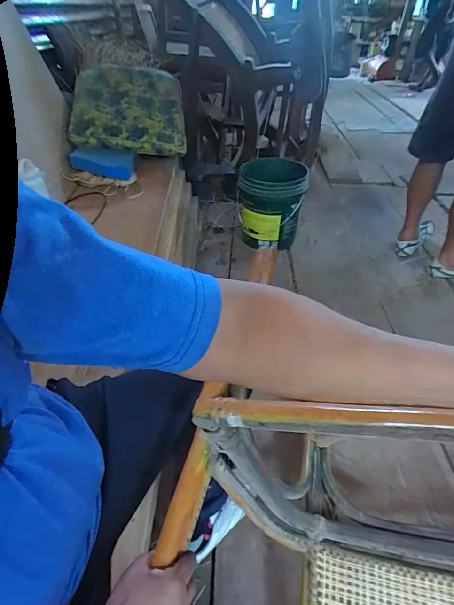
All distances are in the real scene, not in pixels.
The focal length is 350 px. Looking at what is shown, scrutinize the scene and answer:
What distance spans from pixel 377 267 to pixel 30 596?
1526mm

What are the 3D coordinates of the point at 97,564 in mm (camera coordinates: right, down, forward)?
(-149, 302, 408)

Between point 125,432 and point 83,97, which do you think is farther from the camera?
point 83,97

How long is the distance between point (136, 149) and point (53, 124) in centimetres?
30.7

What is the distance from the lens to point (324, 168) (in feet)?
6.96

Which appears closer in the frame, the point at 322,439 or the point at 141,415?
the point at 141,415

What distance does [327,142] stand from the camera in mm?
2490

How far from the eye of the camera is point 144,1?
2.07 meters

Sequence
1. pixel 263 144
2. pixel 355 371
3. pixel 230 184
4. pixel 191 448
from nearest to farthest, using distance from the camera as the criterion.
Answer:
pixel 355 371
pixel 191 448
pixel 230 184
pixel 263 144

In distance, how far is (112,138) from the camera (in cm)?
137.9

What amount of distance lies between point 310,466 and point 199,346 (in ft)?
2.10

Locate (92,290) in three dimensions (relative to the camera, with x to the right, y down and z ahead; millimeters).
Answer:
(-80, -7, 212)

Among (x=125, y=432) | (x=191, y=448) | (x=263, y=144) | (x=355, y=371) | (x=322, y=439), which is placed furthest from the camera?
(x=263, y=144)

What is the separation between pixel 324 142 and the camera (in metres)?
2.50

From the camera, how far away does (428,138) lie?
1275 mm

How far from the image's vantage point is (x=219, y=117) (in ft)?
6.52

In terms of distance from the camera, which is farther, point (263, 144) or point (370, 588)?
point (263, 144)

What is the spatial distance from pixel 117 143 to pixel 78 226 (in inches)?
52.86

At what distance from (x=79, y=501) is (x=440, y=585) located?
0.61 metres

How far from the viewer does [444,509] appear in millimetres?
795

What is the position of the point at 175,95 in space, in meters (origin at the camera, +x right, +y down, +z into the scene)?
(-0.213, -0.860, 1.469)

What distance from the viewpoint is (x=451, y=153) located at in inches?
50.37

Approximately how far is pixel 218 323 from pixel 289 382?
0.255 feet
